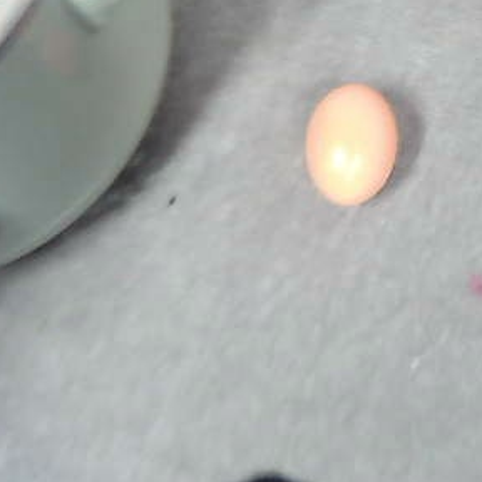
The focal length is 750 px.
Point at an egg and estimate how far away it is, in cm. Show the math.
Pixel: (352, 143)
Endpoints: (352, 84), (352, 205)
Apparent span = 205 - 84 = 121 px
Actual span: about 5.6 cm
Distance from the camera = focal length * actual span / apparent span = 750 * 5.6 / 121 = 34.7 cm
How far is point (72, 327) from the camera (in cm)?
37.7
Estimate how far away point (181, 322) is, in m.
0.36
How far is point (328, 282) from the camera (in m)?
0.35
